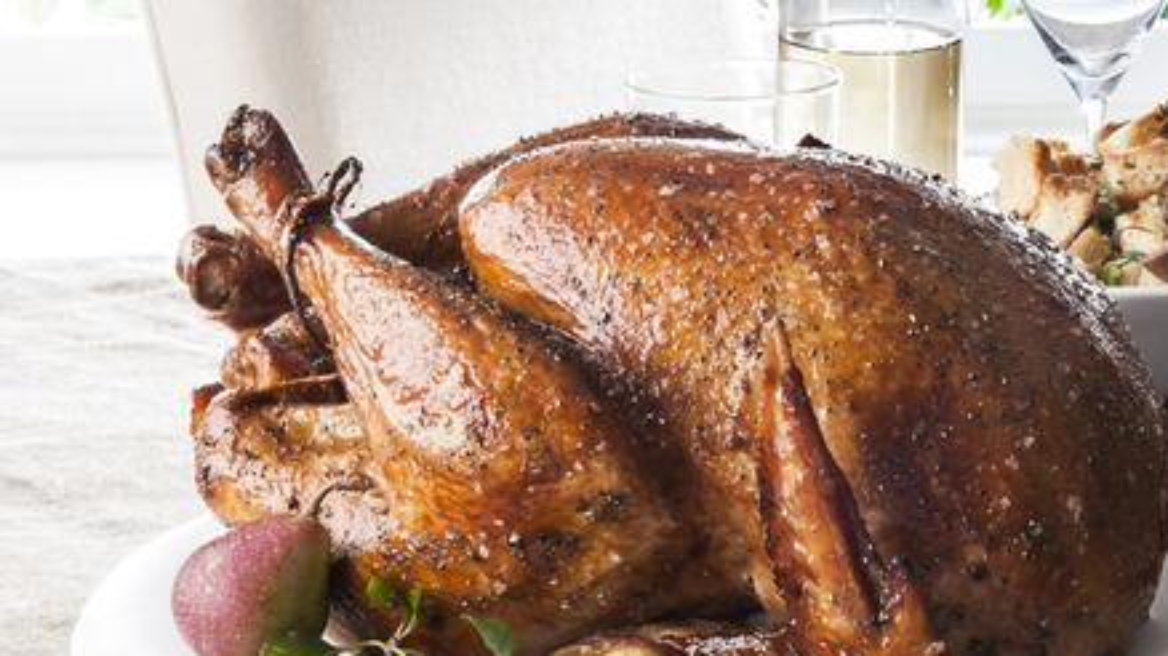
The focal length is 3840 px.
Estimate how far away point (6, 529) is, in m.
1.574
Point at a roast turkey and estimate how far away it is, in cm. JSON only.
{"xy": [694, 422], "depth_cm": 129.4}
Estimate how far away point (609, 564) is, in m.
1.301
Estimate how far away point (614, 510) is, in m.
1.291
